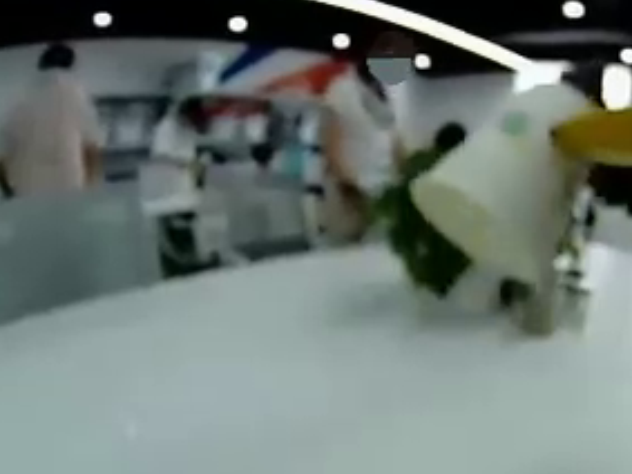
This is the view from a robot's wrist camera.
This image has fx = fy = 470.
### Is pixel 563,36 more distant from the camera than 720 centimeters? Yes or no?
no

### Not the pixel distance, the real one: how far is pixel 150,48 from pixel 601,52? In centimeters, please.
I get 477.9 centimeters.

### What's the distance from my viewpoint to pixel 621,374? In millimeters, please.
Maybe 587 millimeters.

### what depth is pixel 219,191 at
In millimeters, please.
2783 millimeters from the camera.

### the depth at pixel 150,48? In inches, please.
188.0 inches.

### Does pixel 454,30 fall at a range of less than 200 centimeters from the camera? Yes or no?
no

